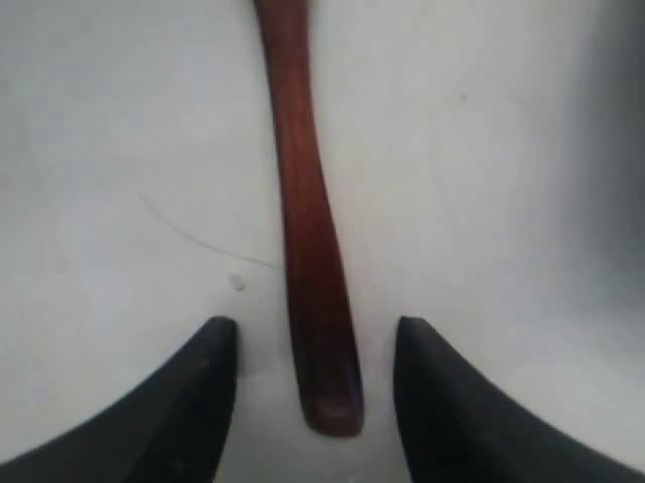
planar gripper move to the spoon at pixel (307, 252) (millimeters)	left by 2 / up by 28
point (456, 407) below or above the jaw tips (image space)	below
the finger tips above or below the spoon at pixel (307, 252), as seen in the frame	below
